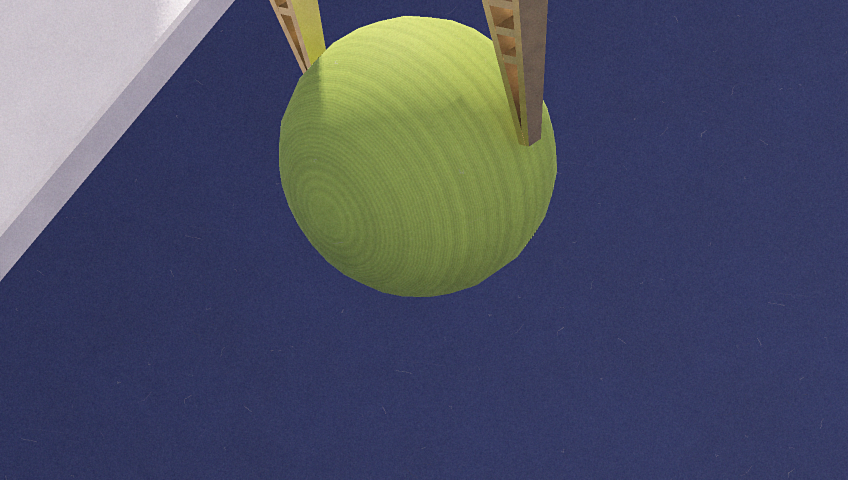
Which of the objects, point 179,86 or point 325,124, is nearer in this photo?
point 325,124

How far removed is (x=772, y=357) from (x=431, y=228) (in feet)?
3.179

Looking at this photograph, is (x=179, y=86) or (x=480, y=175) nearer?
(x=480, y=175)

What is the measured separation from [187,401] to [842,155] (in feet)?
1.627

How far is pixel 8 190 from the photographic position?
92.1 centimetres

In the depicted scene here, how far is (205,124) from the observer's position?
1.689m

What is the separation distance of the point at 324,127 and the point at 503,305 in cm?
96.6

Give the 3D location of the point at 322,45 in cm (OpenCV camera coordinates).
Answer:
(-3.1, -5.9, 70.6)

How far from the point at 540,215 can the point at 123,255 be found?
3.291ft

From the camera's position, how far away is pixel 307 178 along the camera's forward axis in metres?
0.663

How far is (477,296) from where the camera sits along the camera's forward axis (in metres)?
1.618

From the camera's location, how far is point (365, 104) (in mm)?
649

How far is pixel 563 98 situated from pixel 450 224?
3.411 feet

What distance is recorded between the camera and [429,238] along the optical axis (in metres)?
0.653

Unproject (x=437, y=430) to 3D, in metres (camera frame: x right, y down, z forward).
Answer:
(0.009, 0.130, 1.577)

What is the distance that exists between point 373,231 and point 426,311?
96.2 centimetres

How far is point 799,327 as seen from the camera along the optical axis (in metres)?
1.595

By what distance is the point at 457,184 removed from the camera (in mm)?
647

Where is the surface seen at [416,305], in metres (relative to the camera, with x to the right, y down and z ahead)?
(-0.005, 0.046, 1.618)

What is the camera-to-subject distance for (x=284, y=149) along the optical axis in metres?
0.674
